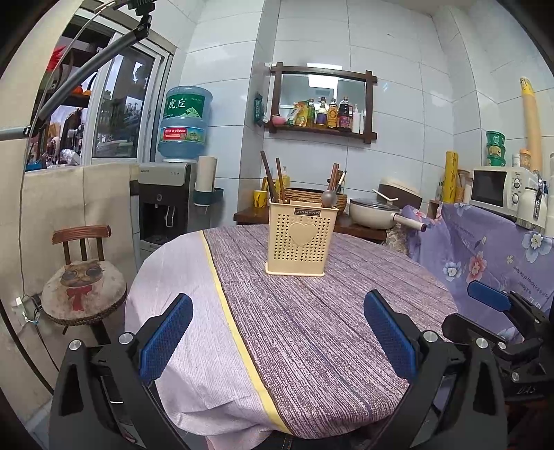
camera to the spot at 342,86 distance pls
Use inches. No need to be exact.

48 in

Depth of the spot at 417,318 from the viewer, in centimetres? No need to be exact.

30 cm

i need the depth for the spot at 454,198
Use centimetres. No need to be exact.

104 cm

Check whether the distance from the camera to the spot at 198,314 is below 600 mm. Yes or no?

Yes

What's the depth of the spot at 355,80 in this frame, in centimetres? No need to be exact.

118 cm

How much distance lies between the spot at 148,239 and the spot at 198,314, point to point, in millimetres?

894 mm

